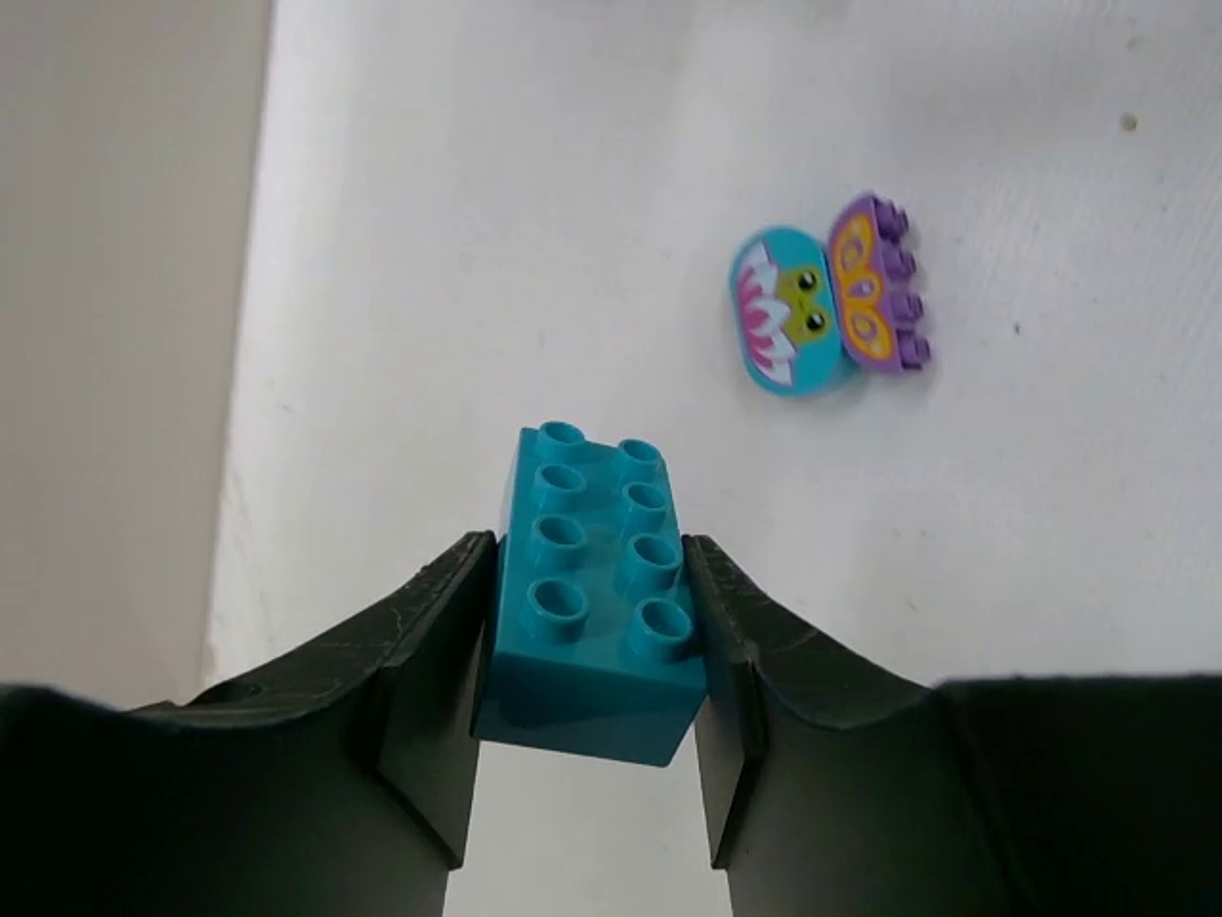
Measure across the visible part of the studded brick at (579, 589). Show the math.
Actual size ≈ 3.0 cm
Opposite edges: (501, 578), (692, 606)
Size in the image = √((692 − 501)² + (606 − 578)²) = 193 px
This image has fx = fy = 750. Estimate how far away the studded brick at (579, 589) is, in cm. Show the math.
Depth = focal length × actual size ÷ size in the image = 750 × 3.0 ÷ 193 = 11.7 cm
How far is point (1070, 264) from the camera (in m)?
0.25
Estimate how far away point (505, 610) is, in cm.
10.9
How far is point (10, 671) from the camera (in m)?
0.49
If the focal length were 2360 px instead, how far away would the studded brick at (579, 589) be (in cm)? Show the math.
Depth = focal length × actual size ÷ size in the image = 2360 × 3.0 ÷ 193 = 36.7 cm
